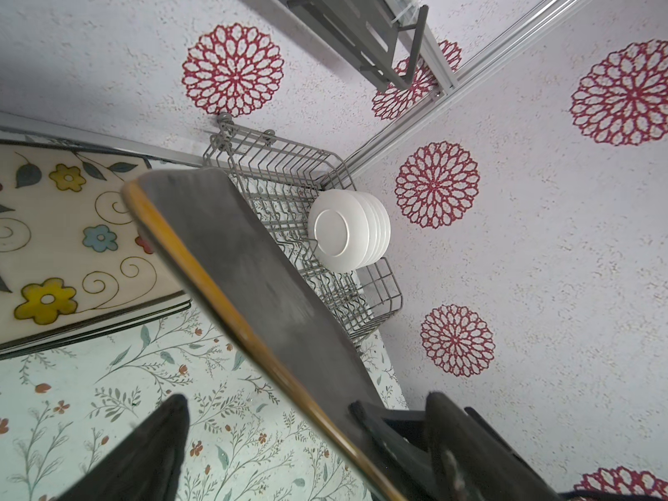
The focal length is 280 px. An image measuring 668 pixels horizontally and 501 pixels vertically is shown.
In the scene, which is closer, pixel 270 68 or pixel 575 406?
pixel 270 68

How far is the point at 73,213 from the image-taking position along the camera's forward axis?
315 millimetres

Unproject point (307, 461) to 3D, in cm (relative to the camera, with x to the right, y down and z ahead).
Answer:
(-4.6, 33.4, 47.4)

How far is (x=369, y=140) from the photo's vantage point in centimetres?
81.9

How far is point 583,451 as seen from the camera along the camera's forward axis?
0.629m

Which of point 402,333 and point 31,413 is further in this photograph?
point 402,333

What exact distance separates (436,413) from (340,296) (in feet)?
2.047

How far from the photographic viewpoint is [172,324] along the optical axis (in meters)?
0.388

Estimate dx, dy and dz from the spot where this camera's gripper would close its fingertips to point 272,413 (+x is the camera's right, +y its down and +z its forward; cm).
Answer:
(-9.3, 20.1, 36.2)

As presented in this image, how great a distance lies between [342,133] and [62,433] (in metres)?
0.726

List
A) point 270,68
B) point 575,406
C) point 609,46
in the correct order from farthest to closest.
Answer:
point 575,406
point 609,46
point 270,68

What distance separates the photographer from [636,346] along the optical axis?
0.578 meters

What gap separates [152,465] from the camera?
68mm

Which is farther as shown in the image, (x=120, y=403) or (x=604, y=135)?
(x=604, y=135)

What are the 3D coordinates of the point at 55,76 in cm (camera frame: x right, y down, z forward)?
(-36.9, -21.8, 33.7)

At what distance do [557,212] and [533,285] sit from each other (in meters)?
0.152

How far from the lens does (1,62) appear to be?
29.8 centimetres

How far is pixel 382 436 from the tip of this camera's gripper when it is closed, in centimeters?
8.6

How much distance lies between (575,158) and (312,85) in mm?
547

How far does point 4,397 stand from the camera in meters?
0.244

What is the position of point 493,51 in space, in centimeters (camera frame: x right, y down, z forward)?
(35.0, -41.3, 65.3)

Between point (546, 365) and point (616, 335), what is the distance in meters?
0.130

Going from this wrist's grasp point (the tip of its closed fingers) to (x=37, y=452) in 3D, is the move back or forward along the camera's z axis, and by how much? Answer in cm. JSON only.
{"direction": "forward", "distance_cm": 15.5}

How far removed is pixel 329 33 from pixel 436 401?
37.9cm

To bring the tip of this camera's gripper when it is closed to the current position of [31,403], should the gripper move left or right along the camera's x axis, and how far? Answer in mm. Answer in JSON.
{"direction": "left", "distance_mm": 297}

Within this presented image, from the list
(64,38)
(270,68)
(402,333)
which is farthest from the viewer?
(402,333)

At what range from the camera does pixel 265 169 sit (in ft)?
2.252
